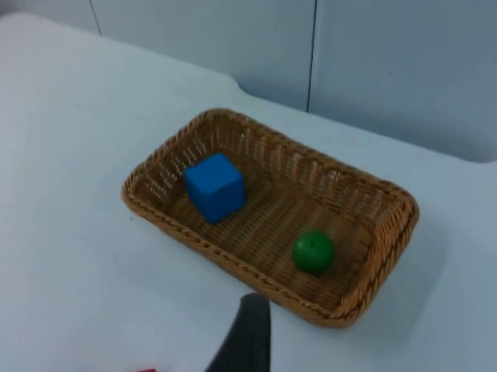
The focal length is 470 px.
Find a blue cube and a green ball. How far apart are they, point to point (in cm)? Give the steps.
Blue cube: pixel (214, 181), depth ≈ 52.8 cm
Green ball: pixel (313, 248), depth ≈ 48.5 cm
Offset across the image ≈ 12.6 cm
Depth offset = 52.8 − 48.5 = 4.3 cm
Straight-line distance = √(offset across the image² + depth offset²) = √(12.6² + 4.3²) = 13.3 cm
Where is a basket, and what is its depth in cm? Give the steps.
Position in the image: (300, 190)
Edges: (162, 145), (388, 274)
Size in pixels = √((388 − 162)² + (274 − 145)²) = 260 px
Real size ≈ 30.0 cm
Distance = focal length × real size ÷ size in pixels = 470 × 30.0 ÷ 260 = 54.2 cm
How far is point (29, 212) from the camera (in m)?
0.602
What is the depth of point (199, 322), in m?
0.491
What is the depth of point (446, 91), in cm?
61.5
